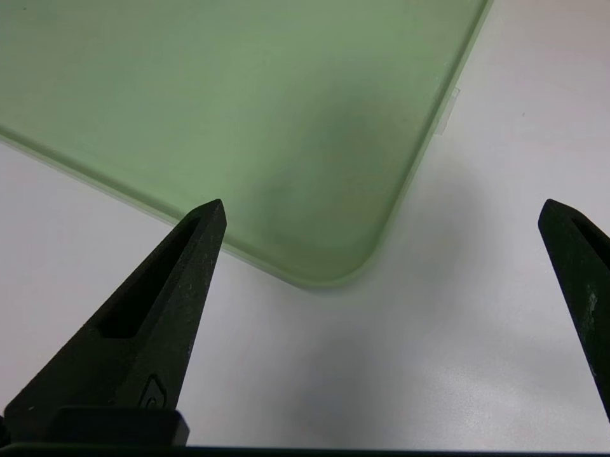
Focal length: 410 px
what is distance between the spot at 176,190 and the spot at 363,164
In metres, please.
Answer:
around 0.112 metres
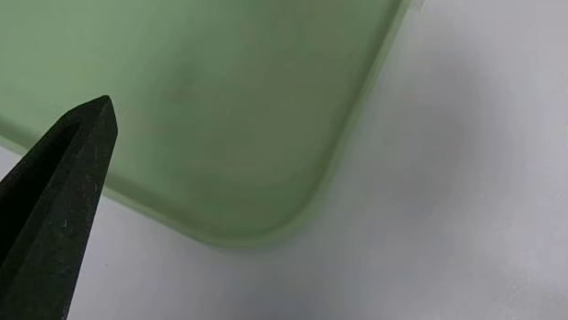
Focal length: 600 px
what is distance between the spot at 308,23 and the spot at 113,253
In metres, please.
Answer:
around 0.114 metres
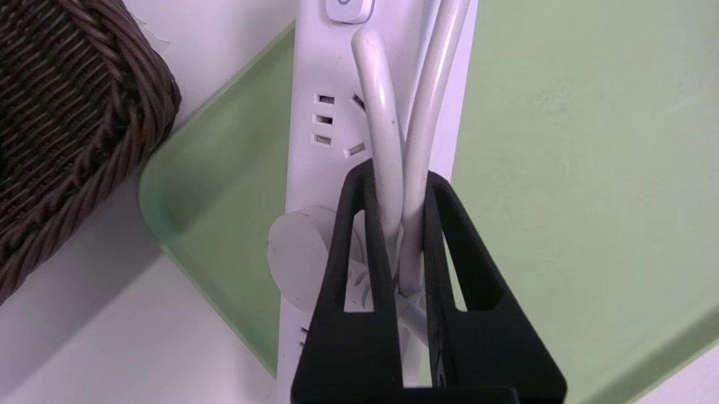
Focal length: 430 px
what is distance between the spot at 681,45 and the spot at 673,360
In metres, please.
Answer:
around 0.165 metres
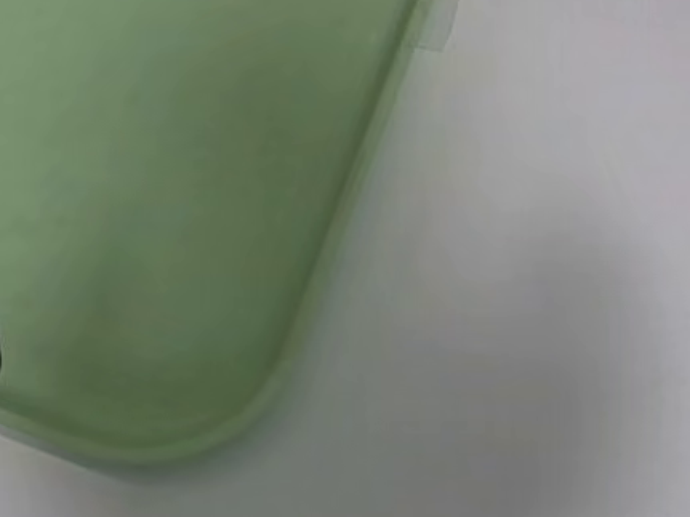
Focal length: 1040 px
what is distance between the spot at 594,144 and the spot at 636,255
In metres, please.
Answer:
around 0.026 metres
